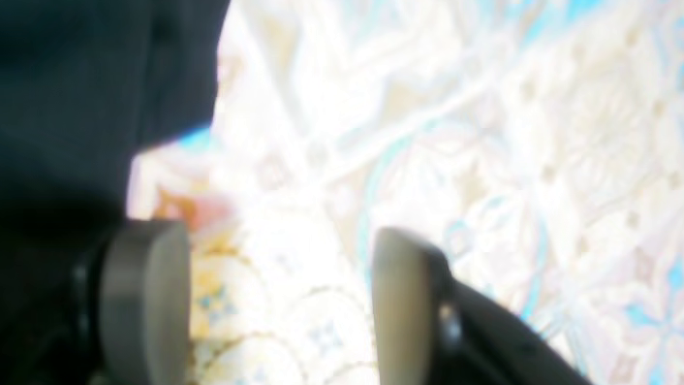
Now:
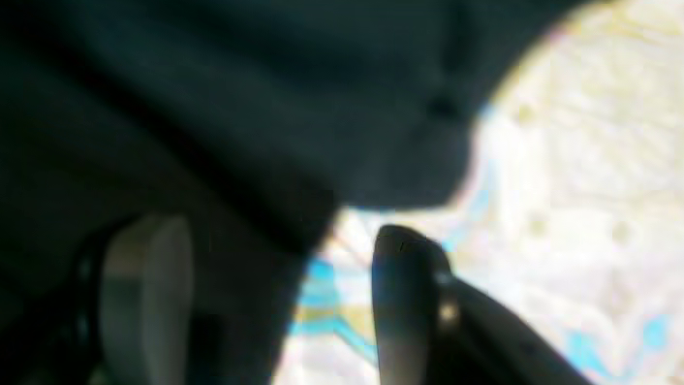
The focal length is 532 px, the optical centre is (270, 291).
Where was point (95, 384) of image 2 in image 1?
on the gripper
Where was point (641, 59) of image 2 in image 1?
out of view
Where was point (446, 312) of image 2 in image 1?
on the gripper
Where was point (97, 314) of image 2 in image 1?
on the gripper
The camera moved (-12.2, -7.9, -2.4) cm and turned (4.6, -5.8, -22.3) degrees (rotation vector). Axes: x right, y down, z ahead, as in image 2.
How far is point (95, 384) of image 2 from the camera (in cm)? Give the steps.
Match in image 1: it moves with the camera, so can't triangulate
Estimated depth ≈ 8.2 cm
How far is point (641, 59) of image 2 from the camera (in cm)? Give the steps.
Match in image 1: out of view, so can't triangulate
Estimated depth ≈ 17.4 cm
